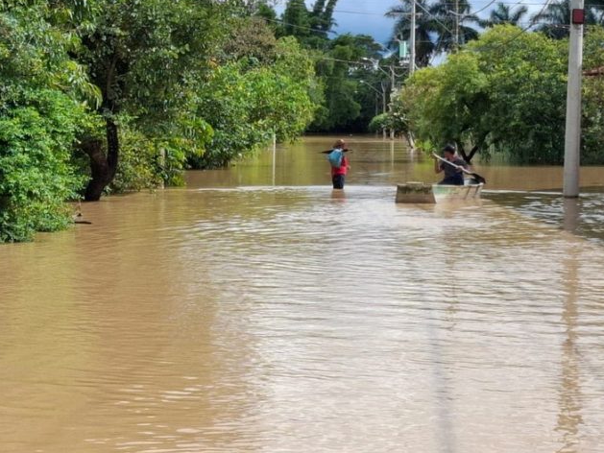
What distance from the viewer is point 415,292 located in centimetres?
1320

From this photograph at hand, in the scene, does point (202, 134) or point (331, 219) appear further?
point (202, 134)

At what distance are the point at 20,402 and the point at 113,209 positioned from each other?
673 inches

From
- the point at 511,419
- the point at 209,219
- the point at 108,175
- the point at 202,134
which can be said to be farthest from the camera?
the point at 202,134

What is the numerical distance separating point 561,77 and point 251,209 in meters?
26.8

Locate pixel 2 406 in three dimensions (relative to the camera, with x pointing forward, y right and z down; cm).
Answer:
(775, -202, 122)

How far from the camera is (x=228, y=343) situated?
33.2 feet

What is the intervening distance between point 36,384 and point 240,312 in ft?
11.6

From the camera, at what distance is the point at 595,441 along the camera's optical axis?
7108 mm

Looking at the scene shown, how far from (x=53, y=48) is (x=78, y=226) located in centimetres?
354

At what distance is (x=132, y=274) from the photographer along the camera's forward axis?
1442 cm

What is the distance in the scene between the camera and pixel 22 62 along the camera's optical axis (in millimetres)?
17413

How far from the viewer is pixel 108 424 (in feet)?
24.2

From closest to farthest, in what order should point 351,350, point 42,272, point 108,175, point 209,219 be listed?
point 351,350 → point 42,272 → point 209,219 → point 108,175

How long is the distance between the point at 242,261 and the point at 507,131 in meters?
35.7

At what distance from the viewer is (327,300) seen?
12462 mm

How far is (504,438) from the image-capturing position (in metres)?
7.15

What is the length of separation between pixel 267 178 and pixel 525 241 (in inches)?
848

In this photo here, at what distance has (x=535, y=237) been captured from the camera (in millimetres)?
19545

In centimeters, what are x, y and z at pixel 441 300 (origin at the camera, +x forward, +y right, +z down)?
(1259, 151, 81)

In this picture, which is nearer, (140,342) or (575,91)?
(140,342)

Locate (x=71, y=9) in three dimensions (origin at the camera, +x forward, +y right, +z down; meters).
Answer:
(19.93, -3.98, -3.75)
